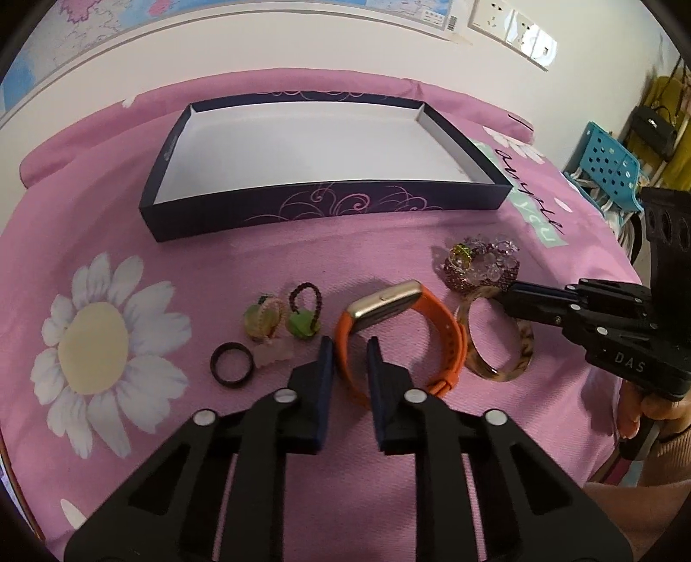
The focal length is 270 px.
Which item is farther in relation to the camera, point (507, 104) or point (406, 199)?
point (507, 104)

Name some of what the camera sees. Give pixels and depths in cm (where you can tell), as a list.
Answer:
- bangle [525, 346]
- black ring [232, 362]
- yellow-green charm [261, 322]: 12.3 cm
- shallow navy box [324, 208]: 16.9 cm
- orange watch [436, 320]: 14.2 cm

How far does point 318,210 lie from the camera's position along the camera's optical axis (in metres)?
0.171

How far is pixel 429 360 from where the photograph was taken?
13.3 cm

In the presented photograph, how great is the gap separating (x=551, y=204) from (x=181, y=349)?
415 mm

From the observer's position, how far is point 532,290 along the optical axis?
14.0 cm

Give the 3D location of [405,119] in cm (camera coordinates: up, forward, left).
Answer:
(21.4, 30.5, -7.7)

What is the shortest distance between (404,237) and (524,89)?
1.787ft

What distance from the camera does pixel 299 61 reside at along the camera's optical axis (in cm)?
27.4

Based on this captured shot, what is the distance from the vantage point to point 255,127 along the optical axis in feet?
0.766

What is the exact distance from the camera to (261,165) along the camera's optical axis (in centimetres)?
19.9

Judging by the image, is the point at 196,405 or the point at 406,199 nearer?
the point at 196,405

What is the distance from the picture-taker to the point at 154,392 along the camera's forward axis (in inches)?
3.79

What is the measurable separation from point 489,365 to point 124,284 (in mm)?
227

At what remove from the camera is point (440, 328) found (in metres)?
0.141

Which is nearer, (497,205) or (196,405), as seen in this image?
(196,405)

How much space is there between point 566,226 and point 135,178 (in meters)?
0.484

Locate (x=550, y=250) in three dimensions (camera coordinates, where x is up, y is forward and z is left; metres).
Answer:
(0.029, 0.210, -0.204)
